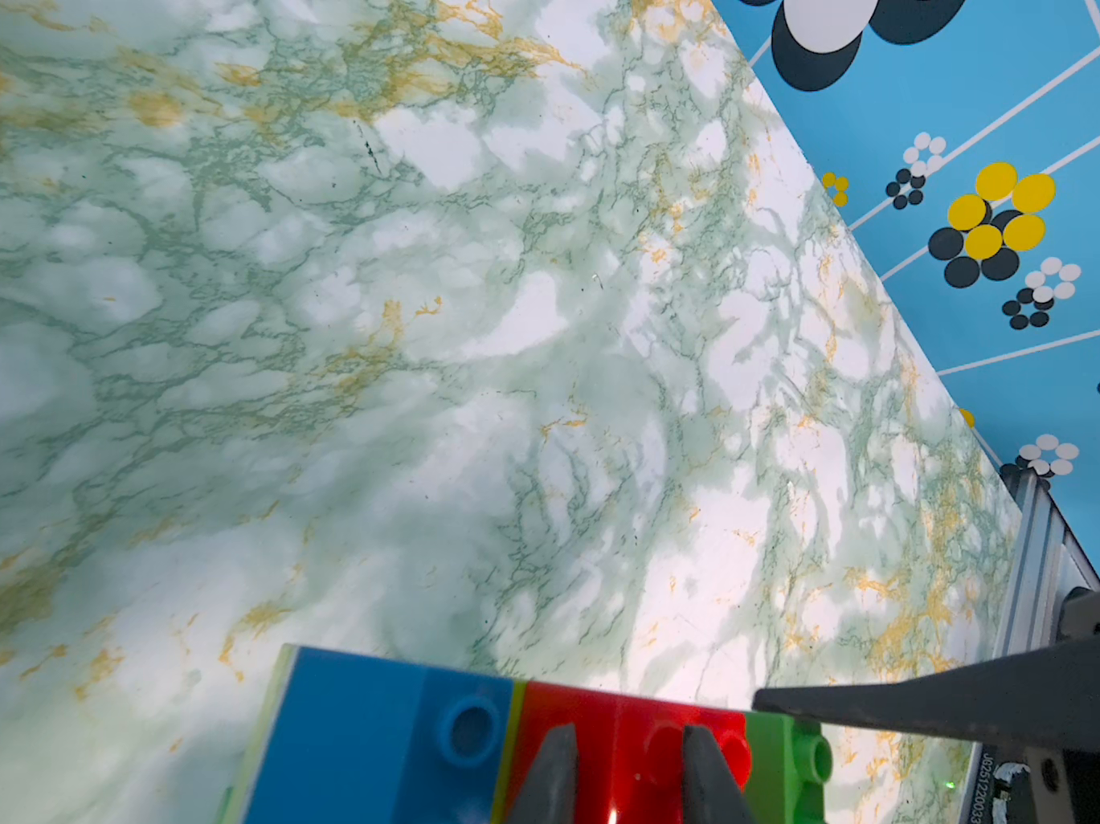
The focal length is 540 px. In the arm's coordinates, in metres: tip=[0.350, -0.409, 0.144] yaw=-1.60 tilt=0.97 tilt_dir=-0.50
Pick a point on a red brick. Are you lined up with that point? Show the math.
Red brick: at (634, 801)
Going straight down, the gripper lands at: (615, 758)
Offset right in the image ≈ 0.001 m
Offset up in the image ≈ -0.006 m
Image right, in the arm's axes = (cos(yaw), sin(yaw)) = (cos(-1.60), sin(-1.60)) = (-0.029, -1.000)
Image up, in the arm's axes = (-sin(yaw), cos(yaw)) = (1.000, -0.029)
Move = offset right × image right + offset up × image up = 0.001 × (-0.029, -1.000) + (-0.006) × (1.000, -0.029) = (-0.006, -0.001) m
Goal = tip + move = (0.350, -0.409) + (-0.006, -0.001) = (0.344, -0.410) m
Length of the move = √((-0.006)² + (-0.001)²) = 0.006 m
Lined up (within 0.02 m)? 0.006 < 0.02, so yes
